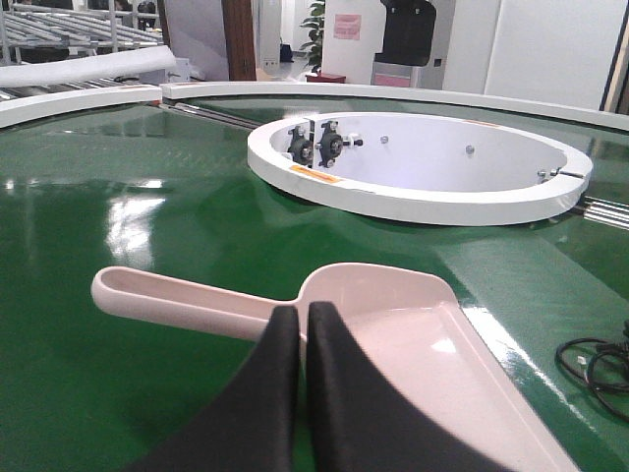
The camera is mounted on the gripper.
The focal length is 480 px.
> Is the camera more than 20cm away from the surface at (406,366)? (Y/N)
Y
> For this image, determine the depth of the surface at (301,129). [centimetres]
approx. 100.5cm
> Roughly how much farther back than the surface at (65,377) is the surface at (280,285) in centimetres?
approx. 13.1cm
> Tell me the distance from the viewpoint to the surface at (577,125). [centimetres]
approx. 139.7cm
> Distance of the dustpan at (393,335) from the lens in centimetres?
approx. 39.7cm
